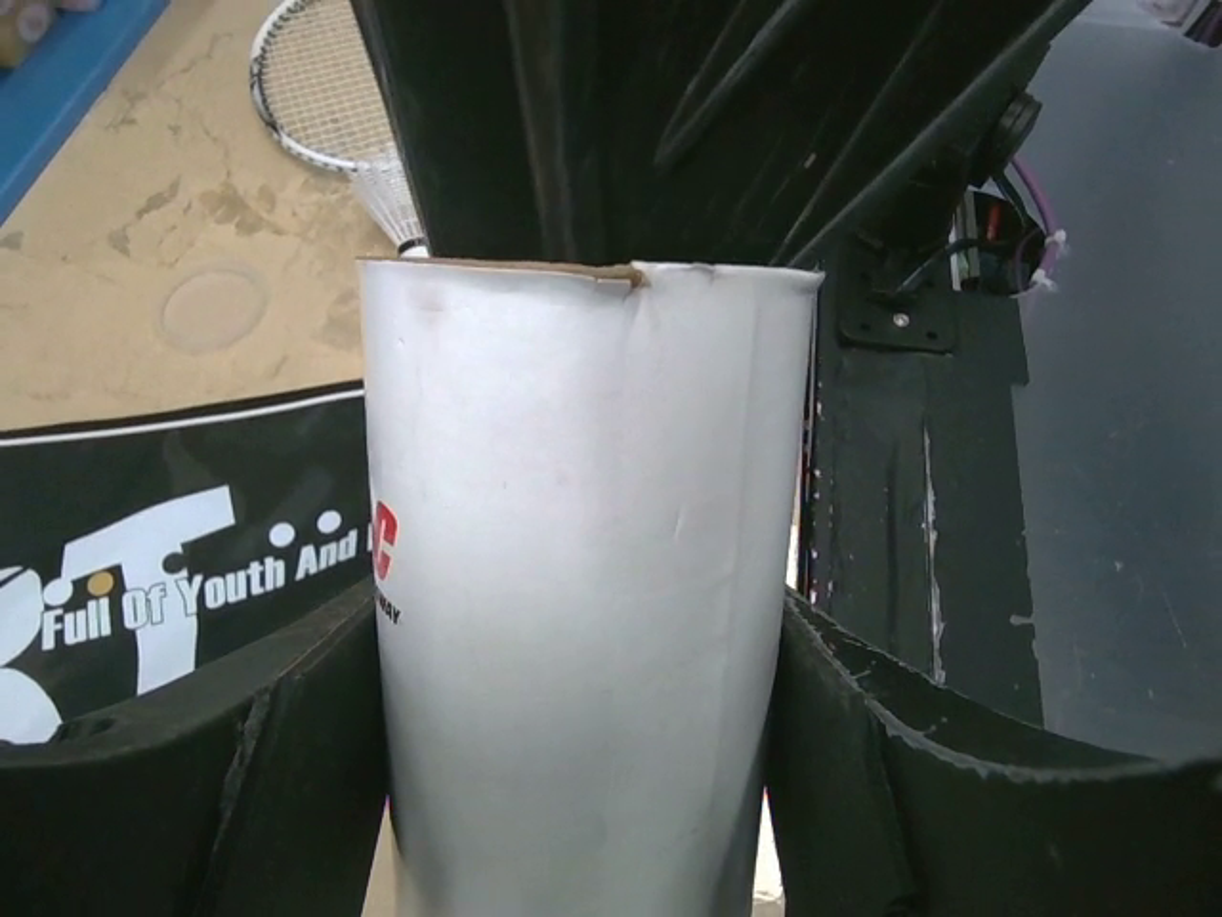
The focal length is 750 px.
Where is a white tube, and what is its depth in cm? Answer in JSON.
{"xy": [583, 428], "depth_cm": 8.0}
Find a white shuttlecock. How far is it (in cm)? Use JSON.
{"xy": [379, 180], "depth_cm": 48.8}
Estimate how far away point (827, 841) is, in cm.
9.0
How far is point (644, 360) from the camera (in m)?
0.079
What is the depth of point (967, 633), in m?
0.366
